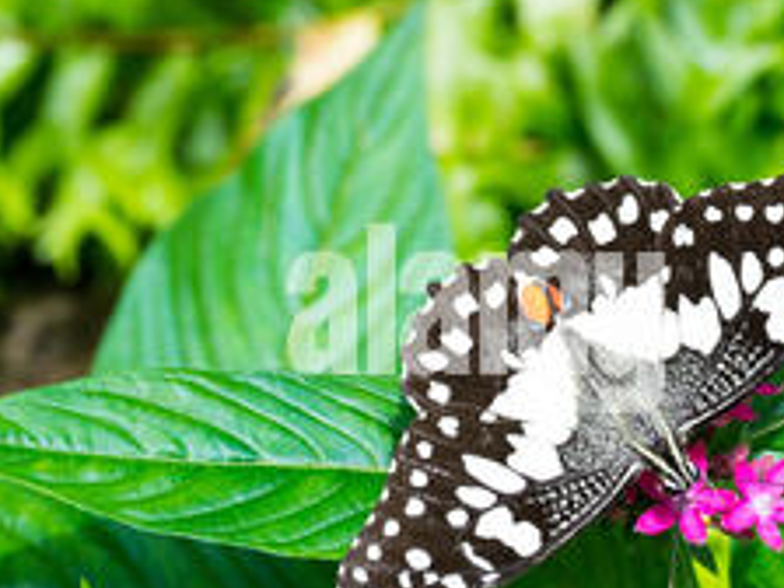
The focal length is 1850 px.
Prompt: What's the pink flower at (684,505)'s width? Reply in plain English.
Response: Probably around 12 millimetres.

